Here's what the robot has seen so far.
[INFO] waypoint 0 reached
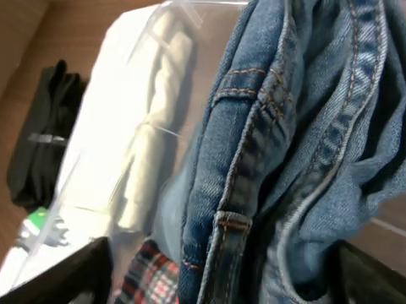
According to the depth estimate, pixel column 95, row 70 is forty-four centimetres from the camera.
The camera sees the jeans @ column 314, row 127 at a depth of nine centimetres.
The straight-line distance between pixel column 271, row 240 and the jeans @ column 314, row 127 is four centimetres.
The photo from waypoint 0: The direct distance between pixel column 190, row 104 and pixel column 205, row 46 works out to nine centimetres.
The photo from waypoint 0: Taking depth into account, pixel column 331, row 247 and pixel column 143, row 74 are thirty-three centimetres apart.
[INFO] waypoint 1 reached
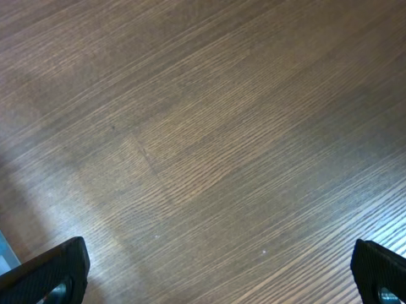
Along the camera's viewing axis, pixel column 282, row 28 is thirty-two centimetres out.
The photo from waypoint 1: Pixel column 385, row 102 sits thirty centimetres from the camera.
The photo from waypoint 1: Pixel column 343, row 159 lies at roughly thirty centimetres from the camera.
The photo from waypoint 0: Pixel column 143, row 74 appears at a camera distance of thirty-six centimetres.
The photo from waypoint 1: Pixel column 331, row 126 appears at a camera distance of thirty centimetres.
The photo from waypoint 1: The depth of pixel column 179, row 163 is thirty-one centimetres.
